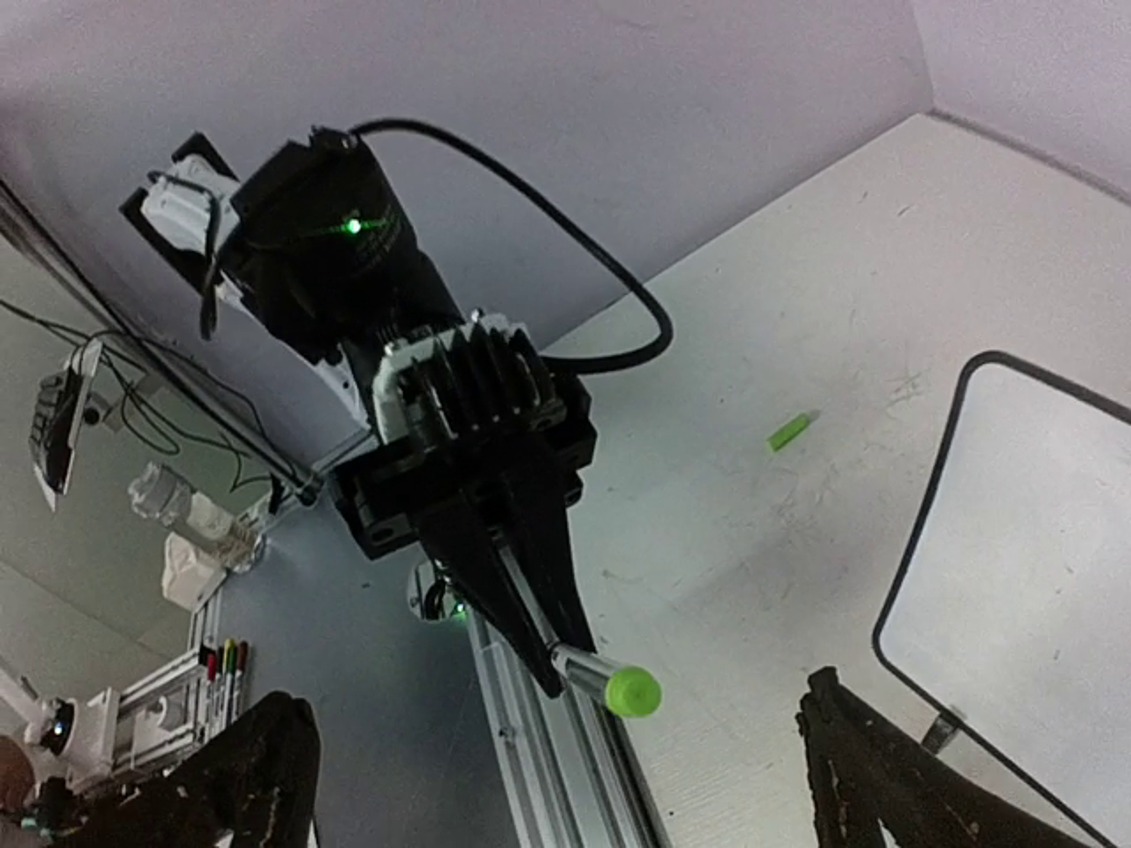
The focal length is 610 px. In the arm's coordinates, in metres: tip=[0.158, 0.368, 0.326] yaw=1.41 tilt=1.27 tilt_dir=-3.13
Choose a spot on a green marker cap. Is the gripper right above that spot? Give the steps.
Green marker cap: pixel (633, 696)
Spot straight below the gripper: (809, 826)
Offset right in the image ≈ -0.013 m
Offset up in the image ≈ 0.027 m
Image right, in the arm's axes = (cos(yaw), sin(yaw)) = (cos(1.41), sin(1.41)) = (0.160, 0.987)
Image up, in the arm's axes = (-sin(yaw), cos(yaw)) = (-0.987, 0.160)
Move = offset right × image right + offset up × image up = -0.013 × (0.160, 0.987) + 0.027 × (-0.987, 0.160) = (-0.029, -0.009) m
Goal = tip + move = (0.158, 0.368) + (-0.029, -0.009) = (0.129, 0.359) m
Length of the move = √((-0.029)² + (-0.009)²) = 0.030 m
Lined up (within 0.02 m)? 0.030 ≥ 0.02, so no
